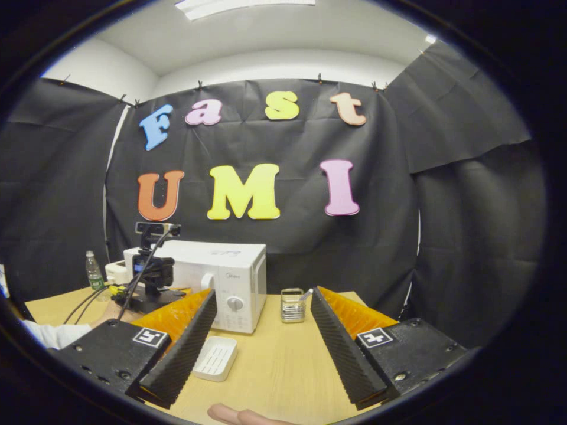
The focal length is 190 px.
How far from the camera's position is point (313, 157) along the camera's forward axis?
919mm

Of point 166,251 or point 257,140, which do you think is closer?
point 166,251

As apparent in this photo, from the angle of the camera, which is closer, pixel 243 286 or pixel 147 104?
pixel 243 286

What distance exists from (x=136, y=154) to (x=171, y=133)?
275 millimetres

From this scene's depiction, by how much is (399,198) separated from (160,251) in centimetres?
109.2

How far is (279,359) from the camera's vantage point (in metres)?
0.321

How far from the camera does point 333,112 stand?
0.943 metres

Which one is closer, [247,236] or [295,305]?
[295,305]

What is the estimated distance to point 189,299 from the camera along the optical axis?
0.115 m

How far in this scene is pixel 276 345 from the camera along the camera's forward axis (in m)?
0.384

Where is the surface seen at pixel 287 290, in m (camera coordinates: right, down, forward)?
(0.023, 0.355, 0.710)

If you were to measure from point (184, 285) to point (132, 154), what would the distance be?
1040 millimetres

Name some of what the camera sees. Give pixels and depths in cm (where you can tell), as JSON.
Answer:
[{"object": "strip light", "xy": [244, 1]}, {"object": "wooden desk", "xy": [280, 366]}, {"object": "white microwave", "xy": [227, 283], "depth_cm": 42.2}]

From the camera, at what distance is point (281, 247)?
34.49 inches

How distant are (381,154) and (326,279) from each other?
79.2 cm

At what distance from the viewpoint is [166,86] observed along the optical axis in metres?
1.044

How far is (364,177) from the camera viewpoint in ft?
2.917

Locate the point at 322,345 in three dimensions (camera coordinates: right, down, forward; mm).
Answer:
(119, 393, 377)
